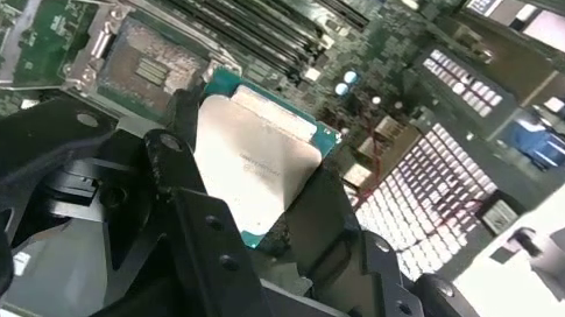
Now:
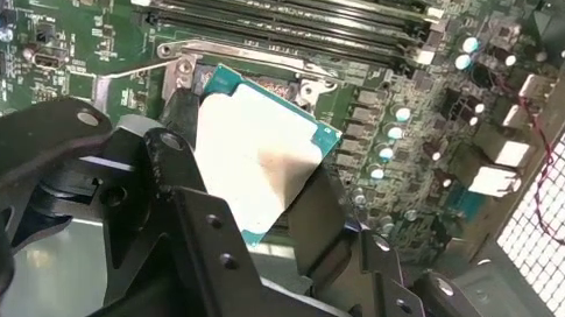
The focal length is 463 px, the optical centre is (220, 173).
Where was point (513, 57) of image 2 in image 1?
[379, 99]
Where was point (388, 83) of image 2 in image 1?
[282, 87]
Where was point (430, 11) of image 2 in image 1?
[324, 37]
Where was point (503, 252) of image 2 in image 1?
hidden
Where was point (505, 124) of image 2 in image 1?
[360, 150]
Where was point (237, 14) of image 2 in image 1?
out of view
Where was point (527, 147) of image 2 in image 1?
[369, 173]
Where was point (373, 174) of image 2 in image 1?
hidden
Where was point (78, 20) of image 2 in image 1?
out of view
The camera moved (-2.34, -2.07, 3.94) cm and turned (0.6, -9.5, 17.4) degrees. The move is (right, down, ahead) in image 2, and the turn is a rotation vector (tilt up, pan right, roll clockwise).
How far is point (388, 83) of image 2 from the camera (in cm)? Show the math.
Match in image 1: (282, 87)
Lens distortion: small
Corrected for the turn = (282, 87) rotated by (-0.6, 9.5, -17.4) degrees = (332, 62)
Disparity in x = 332 − 388 = -56 px
Pixels from centre = 332 − 220 = 112 px
Depth = (focal length × move right − pixels from centre × move ahead) / disparity = (463 × (-2.34) − 112 × 3.94) / (-56) = (-1083.42 − 441.28) / (-56) = -1524.7 / (-56) = 27.2 cm
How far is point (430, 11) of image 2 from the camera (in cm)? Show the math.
Match in image 1: (324, 37)
Lens distortion: small
Corrected for the turn = (324, 37) rotated by (-0.6, 9.5, -17.4) degrees = (359, -2)
Disparity in x = 359 − 430 = -71 px
Pixels from centre = 359 − 220 = 139 px
Depth = (focal length × move right − pixels from centre × move ahead) / disparity = (463 × (-2.34) − 139 × 3.94) / (-71) = (-1083.42 − 547.66) / (-71) = -1631.08 / (-71) = 23.0 cm
